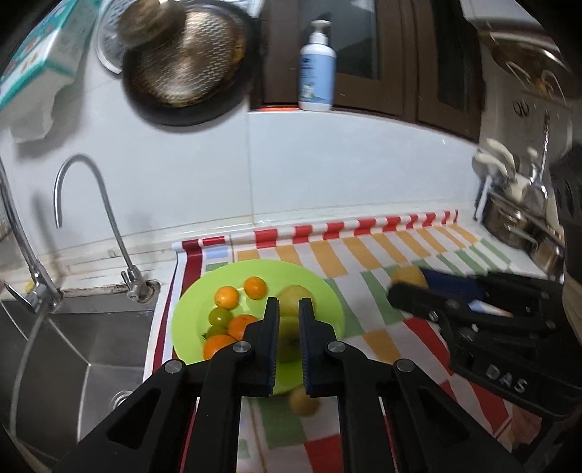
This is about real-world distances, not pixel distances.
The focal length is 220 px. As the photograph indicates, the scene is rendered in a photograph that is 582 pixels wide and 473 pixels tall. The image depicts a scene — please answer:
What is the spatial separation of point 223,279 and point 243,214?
13.5 cm

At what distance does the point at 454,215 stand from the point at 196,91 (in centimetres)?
69.8

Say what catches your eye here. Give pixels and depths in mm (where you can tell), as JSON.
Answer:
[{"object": "lime-green plate", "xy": [323, 291], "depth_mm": 307}, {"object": "blurred yellow fruit", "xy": [303, 400], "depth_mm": 188}, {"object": "brownish-green round fruit", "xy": [409, 276], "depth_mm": 132}, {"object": "steel sink", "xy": [73, 345]}, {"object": "pale green fruit", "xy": [293, 295], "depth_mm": 260}]

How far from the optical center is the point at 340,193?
1.416 ft

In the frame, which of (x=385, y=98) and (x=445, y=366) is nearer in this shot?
(x=445, y=366)

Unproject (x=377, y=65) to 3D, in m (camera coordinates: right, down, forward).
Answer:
(0.202, -0.414, 0.352)

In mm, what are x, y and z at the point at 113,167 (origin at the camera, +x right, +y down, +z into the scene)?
(-309, -140, 287)

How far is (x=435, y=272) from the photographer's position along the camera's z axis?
0.436 feet

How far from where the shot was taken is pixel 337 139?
0.367 m

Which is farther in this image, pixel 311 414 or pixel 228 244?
pixel 228 244

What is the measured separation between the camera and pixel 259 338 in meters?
0.087

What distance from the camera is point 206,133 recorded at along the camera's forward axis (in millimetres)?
309

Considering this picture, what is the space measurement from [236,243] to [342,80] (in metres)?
0.404

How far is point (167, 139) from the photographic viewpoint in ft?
0.968

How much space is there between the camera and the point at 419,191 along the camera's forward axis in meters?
0.476

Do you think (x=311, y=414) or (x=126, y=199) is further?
(x=126, y=199)

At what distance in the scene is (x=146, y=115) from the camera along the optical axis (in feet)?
0.820

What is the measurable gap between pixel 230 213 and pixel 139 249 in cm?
19.9
